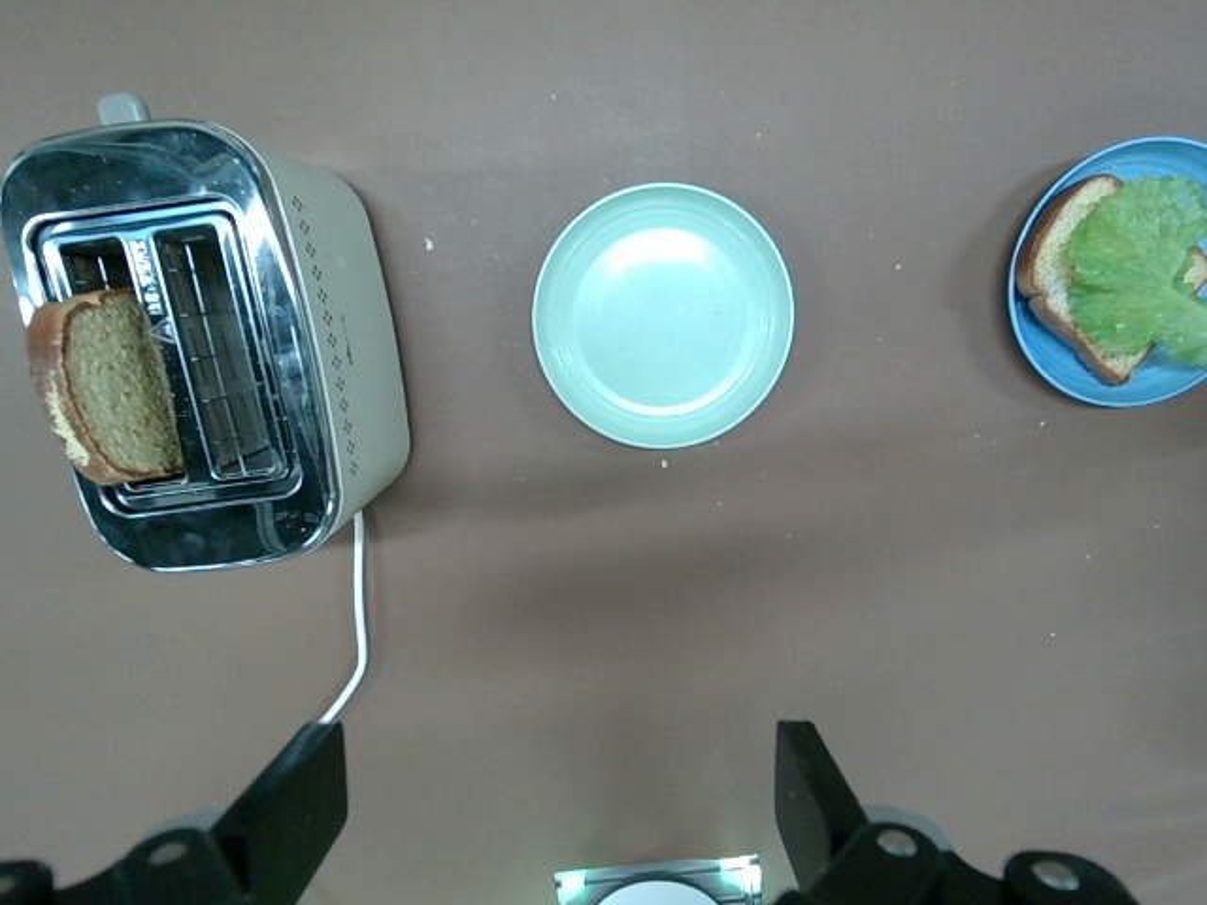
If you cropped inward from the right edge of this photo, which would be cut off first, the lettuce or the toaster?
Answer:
the lettuce
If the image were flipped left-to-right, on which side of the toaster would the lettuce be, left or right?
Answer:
left
